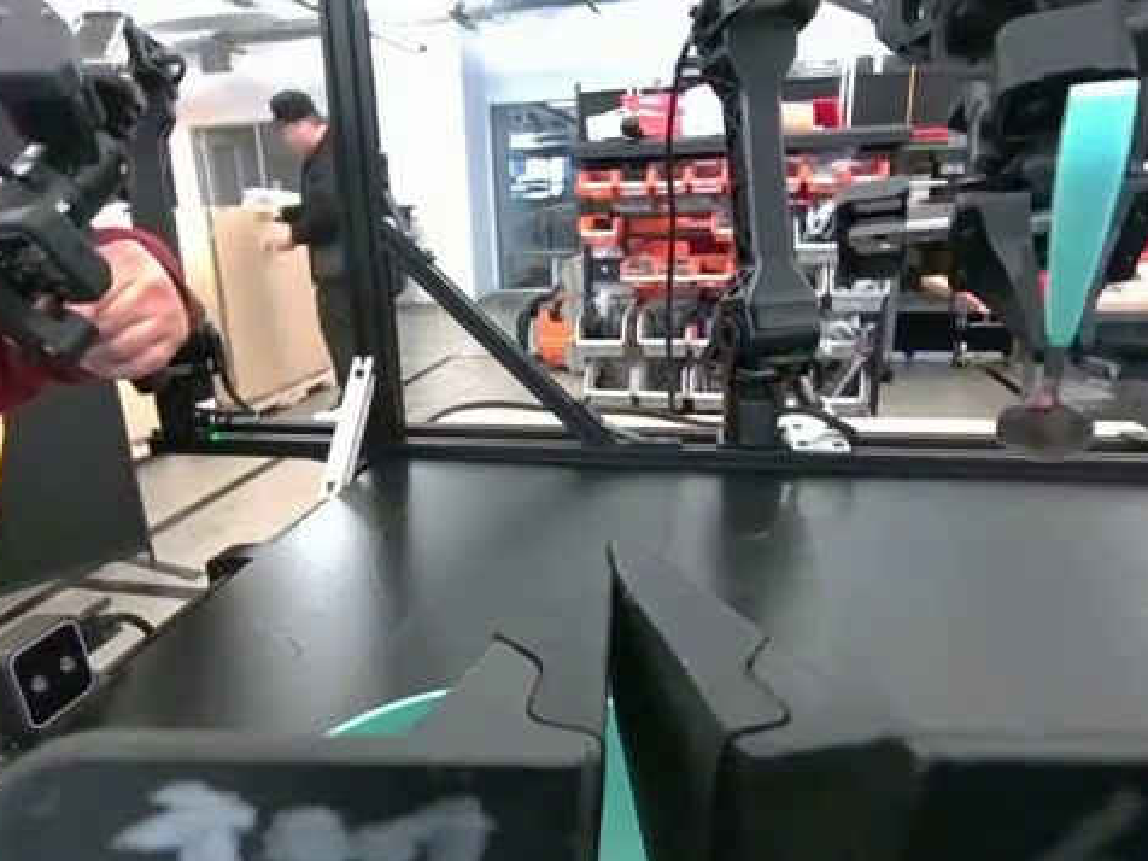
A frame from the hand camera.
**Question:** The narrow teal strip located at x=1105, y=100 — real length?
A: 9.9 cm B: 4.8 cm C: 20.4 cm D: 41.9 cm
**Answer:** A: 9.9 cm

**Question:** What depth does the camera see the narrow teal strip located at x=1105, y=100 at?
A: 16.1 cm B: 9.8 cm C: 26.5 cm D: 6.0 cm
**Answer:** C: 26.5 cm

